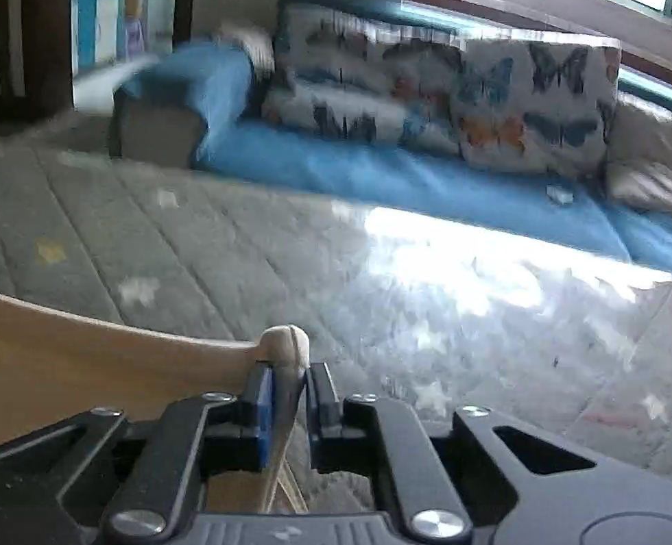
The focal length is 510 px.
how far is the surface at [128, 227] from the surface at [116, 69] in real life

321.0 cm.

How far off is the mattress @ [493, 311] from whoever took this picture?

33.3 cm.

